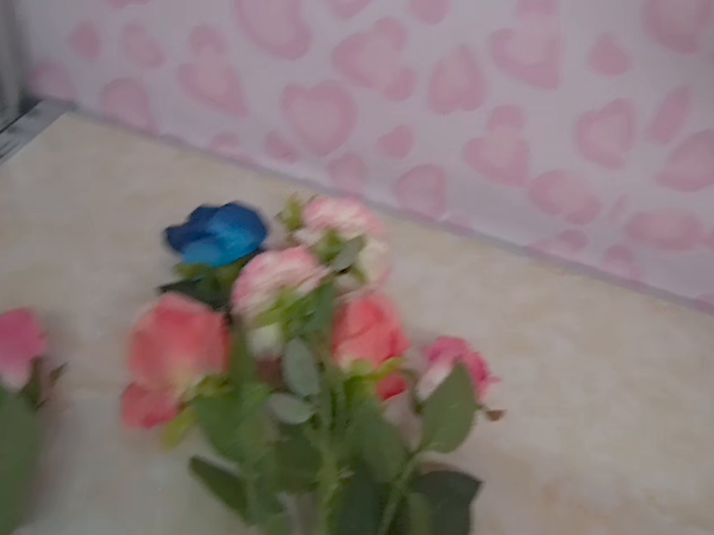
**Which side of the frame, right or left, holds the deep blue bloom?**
Left.

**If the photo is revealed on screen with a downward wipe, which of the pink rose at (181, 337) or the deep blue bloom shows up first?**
The deep blue bloom.

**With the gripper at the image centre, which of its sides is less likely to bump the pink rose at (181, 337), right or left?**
Right.

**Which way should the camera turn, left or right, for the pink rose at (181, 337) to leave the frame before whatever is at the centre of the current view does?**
Right.

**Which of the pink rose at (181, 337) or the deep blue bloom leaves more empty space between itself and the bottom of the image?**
The deep blue bloom.

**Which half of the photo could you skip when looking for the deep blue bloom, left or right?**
Right.

